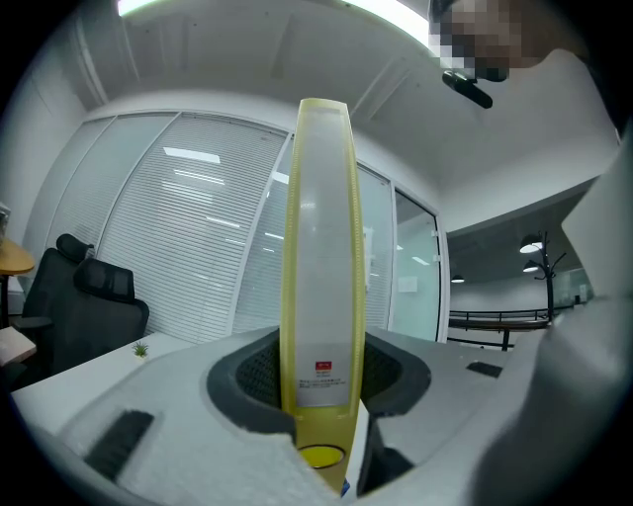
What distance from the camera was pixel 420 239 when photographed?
1.53m

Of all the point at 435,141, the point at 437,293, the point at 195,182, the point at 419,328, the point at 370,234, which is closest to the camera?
the point at 195,182

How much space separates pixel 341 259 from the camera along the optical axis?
0.230ft

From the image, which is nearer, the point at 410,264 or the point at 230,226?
the point at 230,226

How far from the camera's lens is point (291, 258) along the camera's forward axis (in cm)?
7.0

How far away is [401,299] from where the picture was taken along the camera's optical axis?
1231 millimetres

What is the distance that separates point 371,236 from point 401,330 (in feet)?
3.03

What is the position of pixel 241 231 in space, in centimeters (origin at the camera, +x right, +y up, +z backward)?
(-43.0, 11.9, -81.2)

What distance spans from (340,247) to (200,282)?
2.945ft

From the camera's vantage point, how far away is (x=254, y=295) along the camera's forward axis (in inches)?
30.42

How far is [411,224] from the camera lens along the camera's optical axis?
4.951ft

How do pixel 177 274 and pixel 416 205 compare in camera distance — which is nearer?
pixel 177 274

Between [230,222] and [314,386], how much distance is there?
92.2 cm

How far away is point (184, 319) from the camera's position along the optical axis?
610mm

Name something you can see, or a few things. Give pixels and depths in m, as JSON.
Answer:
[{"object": "folder", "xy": [318, 297], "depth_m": 0.066}]

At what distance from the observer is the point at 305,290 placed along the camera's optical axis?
6.7cm

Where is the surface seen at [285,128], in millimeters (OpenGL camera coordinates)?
(-262, 1067, -1058)

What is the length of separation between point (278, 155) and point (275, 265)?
2.700 ft
